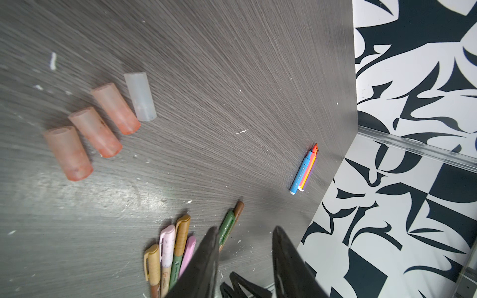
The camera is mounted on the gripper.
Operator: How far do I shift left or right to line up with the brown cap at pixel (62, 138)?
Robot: 12.4 cm left
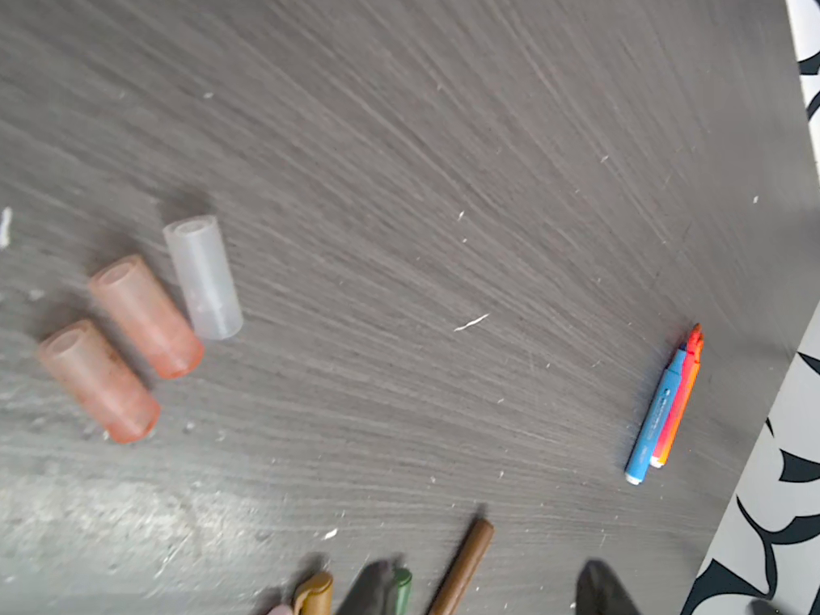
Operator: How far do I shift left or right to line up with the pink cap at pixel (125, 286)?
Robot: 10.2 cm left
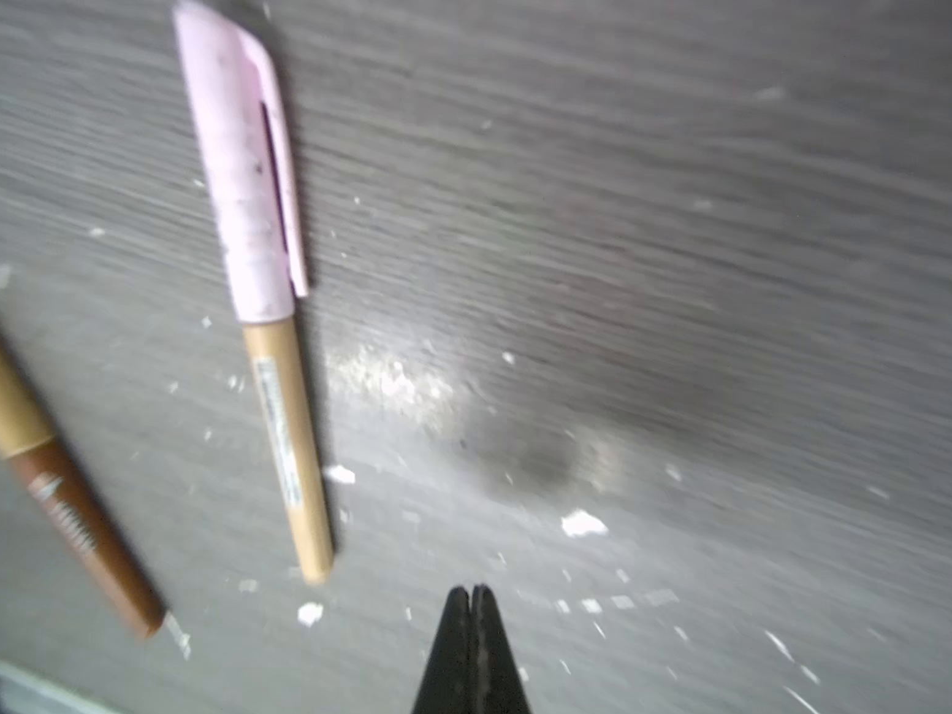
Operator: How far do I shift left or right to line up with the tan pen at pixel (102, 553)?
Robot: 13.8 cm left
